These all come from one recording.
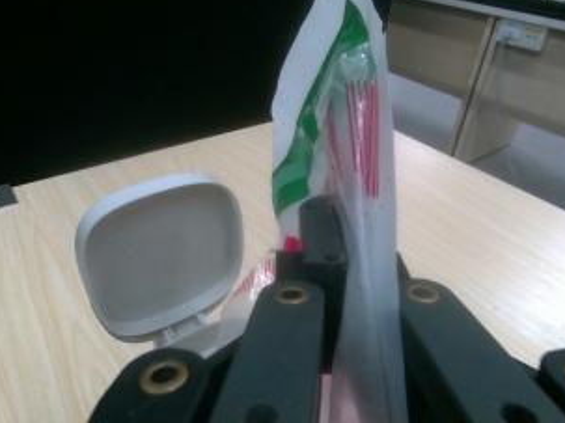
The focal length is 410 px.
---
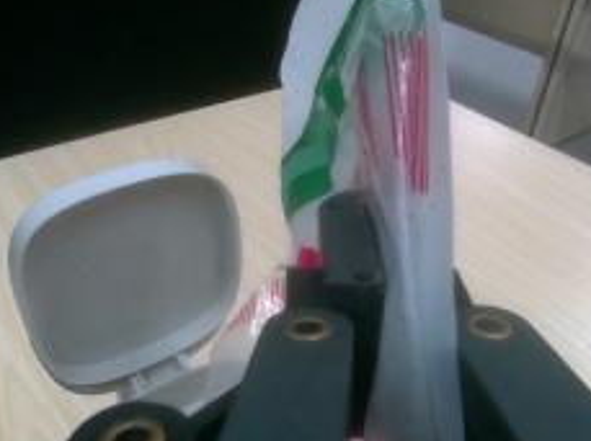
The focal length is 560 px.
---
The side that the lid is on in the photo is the left.
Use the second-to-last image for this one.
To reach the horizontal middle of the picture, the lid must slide right.
